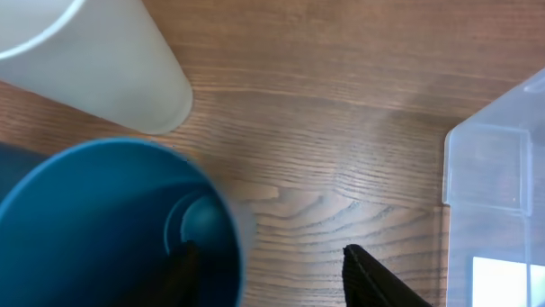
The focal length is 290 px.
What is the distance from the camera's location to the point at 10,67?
12.1 cm

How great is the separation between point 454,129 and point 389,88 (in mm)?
67

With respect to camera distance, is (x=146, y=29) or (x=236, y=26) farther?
(x=236, y=26)

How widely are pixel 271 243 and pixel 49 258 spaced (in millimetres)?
170

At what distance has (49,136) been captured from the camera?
28.6 cm

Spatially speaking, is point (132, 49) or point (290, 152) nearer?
point (132, 49)

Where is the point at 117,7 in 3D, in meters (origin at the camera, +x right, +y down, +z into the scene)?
(-0.073, -0.068, 0.136)

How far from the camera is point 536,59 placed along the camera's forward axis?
27.6cm

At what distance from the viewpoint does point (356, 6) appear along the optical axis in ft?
0.967

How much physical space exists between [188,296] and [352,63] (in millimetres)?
260

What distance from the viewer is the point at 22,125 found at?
290 millimetres

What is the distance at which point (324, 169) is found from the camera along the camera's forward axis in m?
0.268

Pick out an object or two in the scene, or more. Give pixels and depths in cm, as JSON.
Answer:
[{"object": "white cup", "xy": [93, 60], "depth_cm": 14.0}]

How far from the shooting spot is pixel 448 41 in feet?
0.931

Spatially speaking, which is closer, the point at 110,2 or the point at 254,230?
the point at 110,2

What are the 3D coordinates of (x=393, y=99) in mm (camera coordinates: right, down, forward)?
(115, -51, 276)

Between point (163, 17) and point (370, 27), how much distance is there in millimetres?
213

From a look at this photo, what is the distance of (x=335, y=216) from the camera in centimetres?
26.0
